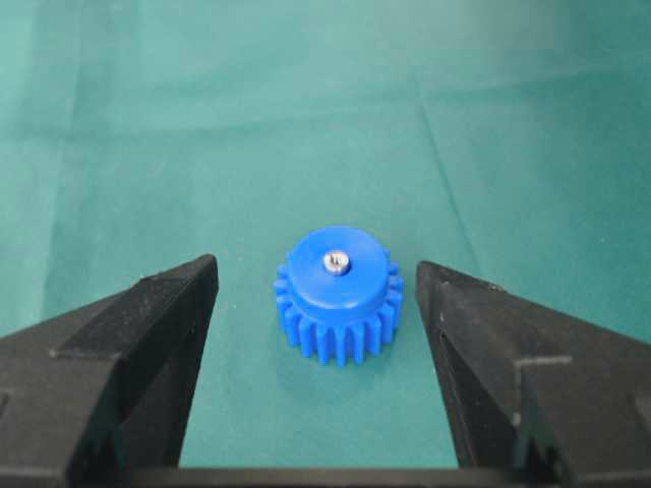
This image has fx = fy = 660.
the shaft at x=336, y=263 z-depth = 12.8 inches
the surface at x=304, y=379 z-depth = 13.1 inches
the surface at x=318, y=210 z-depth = 15.7 inches
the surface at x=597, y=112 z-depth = 17.4 inches
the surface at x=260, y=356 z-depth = 13.5 inches
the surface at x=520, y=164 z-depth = 16.4 inches
